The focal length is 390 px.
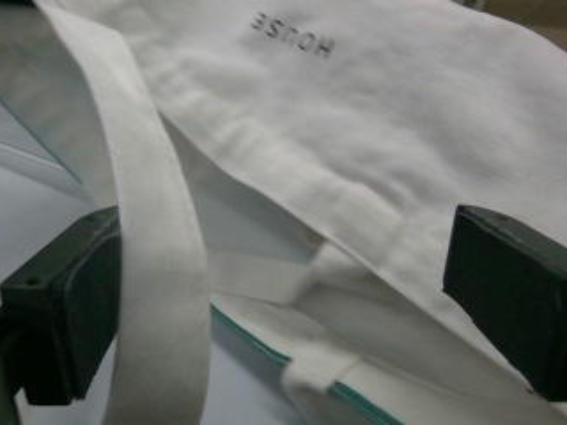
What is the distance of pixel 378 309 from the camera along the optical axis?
17.0 cm

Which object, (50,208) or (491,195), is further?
(50,208)

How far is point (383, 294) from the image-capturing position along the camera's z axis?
16.6 cm

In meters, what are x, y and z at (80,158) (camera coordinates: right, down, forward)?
(-0.124, -0.033, 0.231)

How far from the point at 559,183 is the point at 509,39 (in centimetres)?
6.7

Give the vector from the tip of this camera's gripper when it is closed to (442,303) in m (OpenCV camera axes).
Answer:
(0.054, 0.028, 0.032)

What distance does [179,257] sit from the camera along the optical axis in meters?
0.083

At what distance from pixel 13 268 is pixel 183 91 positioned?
178 millimetres

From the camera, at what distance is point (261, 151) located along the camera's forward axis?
185 millimetres

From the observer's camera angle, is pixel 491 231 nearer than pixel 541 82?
Yes

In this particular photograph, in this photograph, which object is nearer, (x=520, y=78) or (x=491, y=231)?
(x=491, y=231)

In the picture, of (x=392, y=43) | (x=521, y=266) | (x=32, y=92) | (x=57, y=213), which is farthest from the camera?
(x=57, y=213)

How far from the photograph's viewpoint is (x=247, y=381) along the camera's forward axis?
19.4cm

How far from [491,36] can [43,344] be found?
0.198 m

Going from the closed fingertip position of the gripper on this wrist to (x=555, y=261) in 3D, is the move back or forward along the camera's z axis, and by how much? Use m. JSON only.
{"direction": "back", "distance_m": 0.041}

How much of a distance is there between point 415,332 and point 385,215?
0.050 metres

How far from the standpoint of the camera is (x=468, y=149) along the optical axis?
16.1 centimetres

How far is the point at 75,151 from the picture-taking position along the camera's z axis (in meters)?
0.229

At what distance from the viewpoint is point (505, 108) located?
163 millimetres

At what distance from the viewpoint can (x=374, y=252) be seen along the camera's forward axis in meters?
0.158

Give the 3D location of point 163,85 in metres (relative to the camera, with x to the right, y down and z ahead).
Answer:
(-0.064, -0.068, 0.203)

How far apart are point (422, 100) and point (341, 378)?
12.6 centimetres

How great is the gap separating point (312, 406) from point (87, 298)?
0.131 m

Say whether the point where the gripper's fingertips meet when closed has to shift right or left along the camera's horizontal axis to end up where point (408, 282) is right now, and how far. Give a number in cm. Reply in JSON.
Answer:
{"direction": "right", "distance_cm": 4.3}

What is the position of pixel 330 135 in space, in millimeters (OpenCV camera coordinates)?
(21, -35, 178)

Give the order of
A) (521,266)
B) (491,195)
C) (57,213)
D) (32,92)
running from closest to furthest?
(521,266) → (491,195) → (32,92) → (57,213)

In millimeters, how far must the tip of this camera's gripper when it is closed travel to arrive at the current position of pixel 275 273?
99
